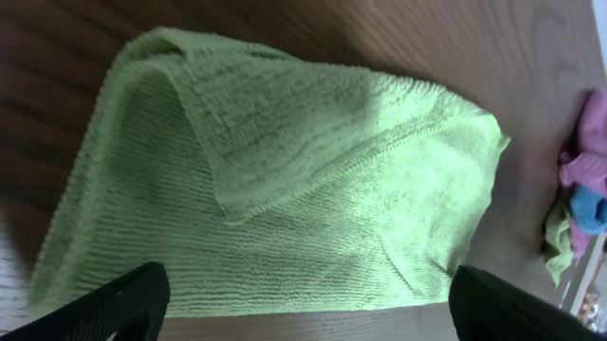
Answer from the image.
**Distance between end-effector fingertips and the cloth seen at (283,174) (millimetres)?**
42 mm, roughly.

